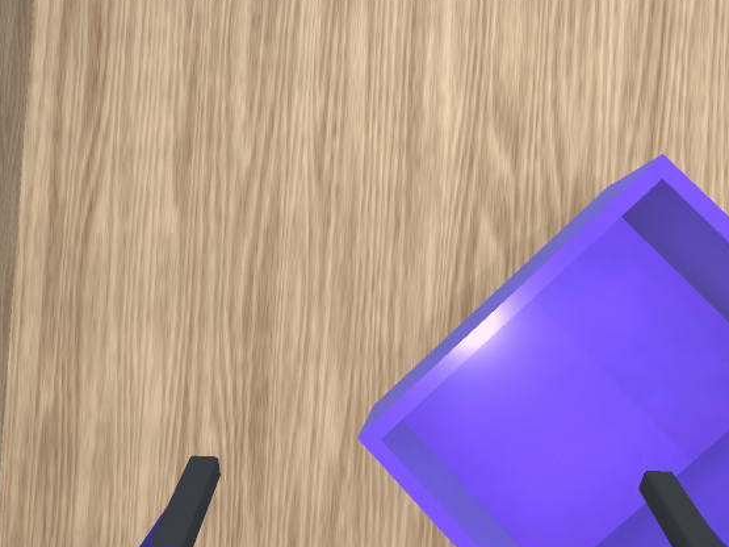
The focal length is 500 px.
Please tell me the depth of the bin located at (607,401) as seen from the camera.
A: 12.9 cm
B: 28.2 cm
B: 28.2 cm
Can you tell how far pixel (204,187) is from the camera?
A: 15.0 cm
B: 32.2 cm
B: 32.2 cm
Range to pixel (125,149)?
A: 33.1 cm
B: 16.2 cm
A: 33.1 cm
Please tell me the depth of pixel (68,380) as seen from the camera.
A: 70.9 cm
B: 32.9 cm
B: 32.9 cm
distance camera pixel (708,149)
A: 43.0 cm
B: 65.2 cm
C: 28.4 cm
C: 28.4 cm
